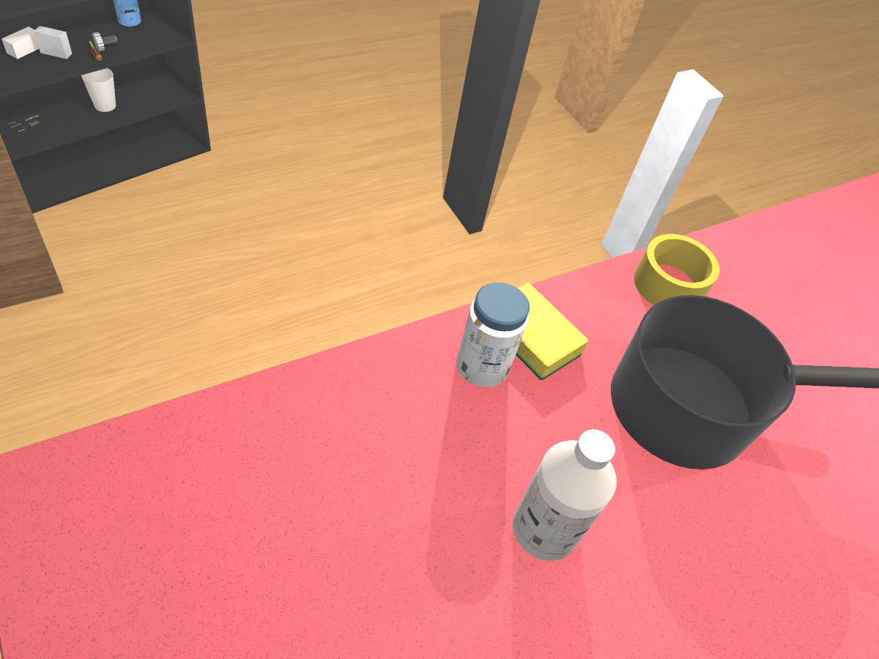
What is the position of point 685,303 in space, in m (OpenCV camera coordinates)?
(0.278, -0.029, 0.813)

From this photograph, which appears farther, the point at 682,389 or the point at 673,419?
the point at 682,389

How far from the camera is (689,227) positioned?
2497 millimetres

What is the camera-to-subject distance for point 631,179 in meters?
2.15

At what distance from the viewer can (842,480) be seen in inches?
31.31

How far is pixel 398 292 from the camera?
6.974 ft

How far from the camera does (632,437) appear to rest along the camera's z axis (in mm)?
791

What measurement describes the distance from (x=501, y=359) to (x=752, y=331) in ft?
0.95

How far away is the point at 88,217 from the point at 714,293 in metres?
1.86

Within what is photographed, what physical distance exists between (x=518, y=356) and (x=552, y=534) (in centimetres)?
24.4

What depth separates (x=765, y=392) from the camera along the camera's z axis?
80.1cm

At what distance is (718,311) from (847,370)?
0.14 meters

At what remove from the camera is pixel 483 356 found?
0.76 m

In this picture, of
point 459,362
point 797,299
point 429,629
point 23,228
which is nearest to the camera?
point 429,629

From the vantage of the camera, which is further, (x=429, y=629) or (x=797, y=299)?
(x=797, y=299)

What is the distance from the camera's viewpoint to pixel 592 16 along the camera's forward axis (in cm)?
255.0

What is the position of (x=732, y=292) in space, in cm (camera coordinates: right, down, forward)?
(39.1, -4.9, 95.8)

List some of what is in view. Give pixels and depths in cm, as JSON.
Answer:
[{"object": "pot", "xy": [710, 381], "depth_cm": 85.1}]
